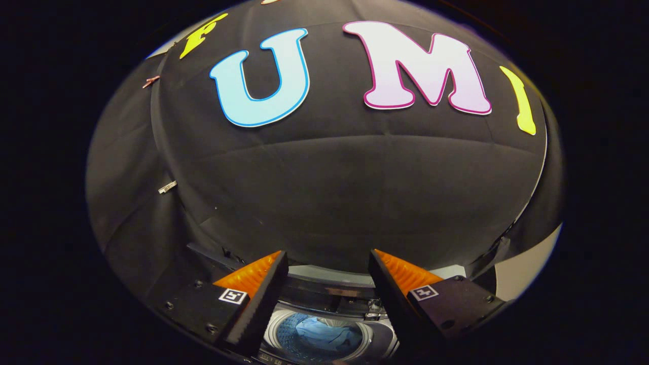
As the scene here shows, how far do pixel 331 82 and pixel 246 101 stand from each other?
0.229 m

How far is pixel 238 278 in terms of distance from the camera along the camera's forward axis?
0.089m

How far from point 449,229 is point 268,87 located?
725 mm

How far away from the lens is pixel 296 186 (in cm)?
47.0

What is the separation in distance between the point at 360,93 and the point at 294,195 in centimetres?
36.6

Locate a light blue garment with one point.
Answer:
[324,334]

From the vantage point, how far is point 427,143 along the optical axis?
324mm

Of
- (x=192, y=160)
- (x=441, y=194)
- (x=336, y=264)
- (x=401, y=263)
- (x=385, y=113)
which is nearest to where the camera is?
(x=401, y=263)

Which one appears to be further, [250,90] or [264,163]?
[264,163]

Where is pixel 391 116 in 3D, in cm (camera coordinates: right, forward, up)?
(13.5, 31.1, 18.2)

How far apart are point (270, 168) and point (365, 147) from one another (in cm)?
26.7

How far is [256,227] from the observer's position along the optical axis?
2.074 ft

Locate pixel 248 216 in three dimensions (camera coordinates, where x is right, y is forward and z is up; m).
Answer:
(-0.322, 0.605, -0.127)

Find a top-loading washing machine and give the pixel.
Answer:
(329, 296)

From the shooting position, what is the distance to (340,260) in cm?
64.9

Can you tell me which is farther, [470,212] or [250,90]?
[470,212]

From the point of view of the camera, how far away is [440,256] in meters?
0.524

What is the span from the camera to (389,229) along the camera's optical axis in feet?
1.619

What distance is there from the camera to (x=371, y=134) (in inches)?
13.63
